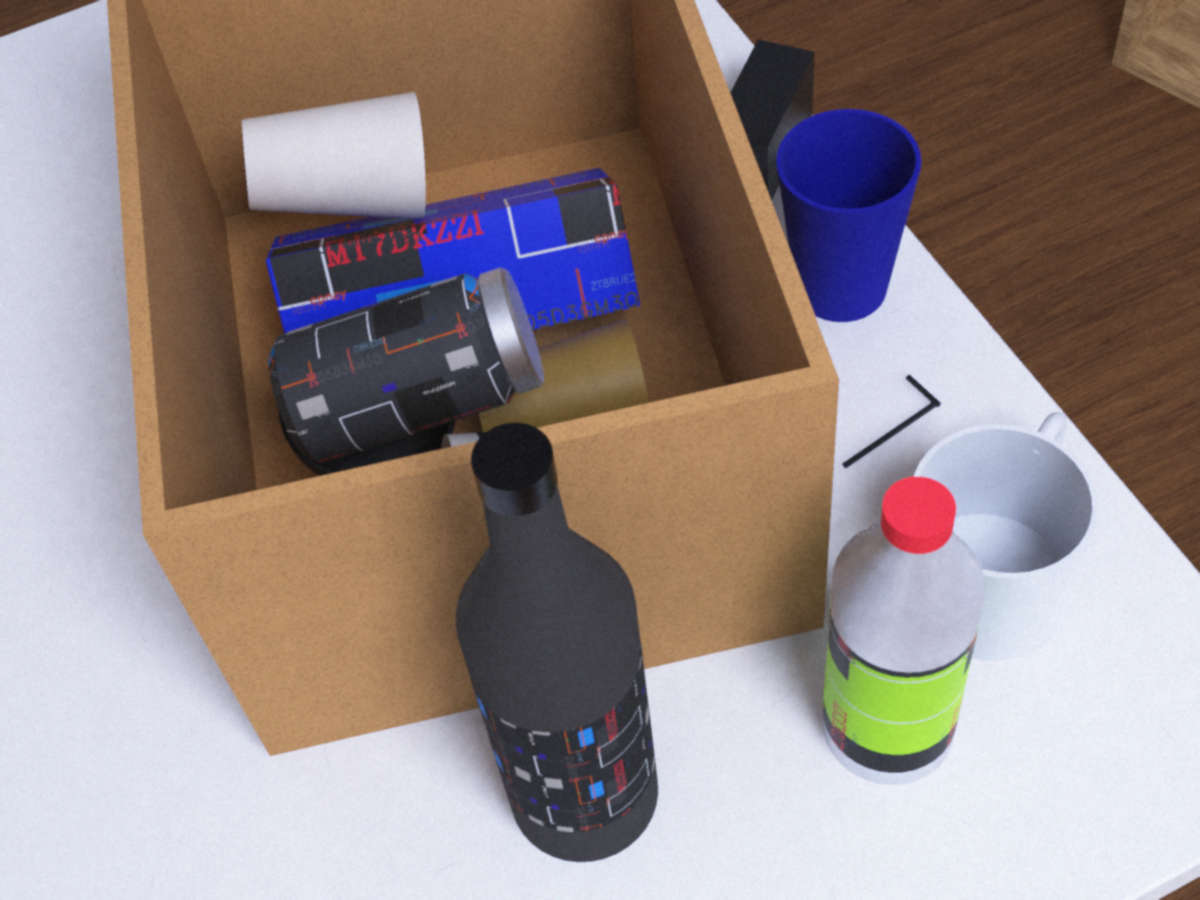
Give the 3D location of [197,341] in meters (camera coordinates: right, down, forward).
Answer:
(-0.212, -0.057, 0.879)

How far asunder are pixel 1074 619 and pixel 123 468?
1.802 ft

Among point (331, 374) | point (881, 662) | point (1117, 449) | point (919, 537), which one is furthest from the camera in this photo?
point (1117, 449)

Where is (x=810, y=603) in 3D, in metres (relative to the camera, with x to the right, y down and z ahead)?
(0.109, 0.080, 0.868)

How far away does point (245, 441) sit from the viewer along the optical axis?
38.12 inches

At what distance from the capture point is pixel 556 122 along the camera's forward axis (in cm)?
109.2

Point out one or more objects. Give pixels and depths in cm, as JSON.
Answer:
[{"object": "bottle", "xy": [901, 637], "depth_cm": 72.0}, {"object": "jar", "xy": [404, 365], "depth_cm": 81.6}]

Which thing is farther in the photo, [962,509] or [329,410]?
[962,509]

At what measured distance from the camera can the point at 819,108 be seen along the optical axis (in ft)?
7.62

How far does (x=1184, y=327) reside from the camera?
2059 millimetres

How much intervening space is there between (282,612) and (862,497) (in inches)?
13.49

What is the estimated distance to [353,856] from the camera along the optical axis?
0.84 meters

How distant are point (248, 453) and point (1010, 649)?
17.35 inches

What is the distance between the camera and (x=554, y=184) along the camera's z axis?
987 millimetres

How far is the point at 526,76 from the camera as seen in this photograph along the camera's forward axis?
105.5 centimetres

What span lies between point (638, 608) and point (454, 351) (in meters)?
0.16

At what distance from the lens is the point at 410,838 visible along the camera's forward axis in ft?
2.77

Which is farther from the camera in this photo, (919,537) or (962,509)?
(962,509)
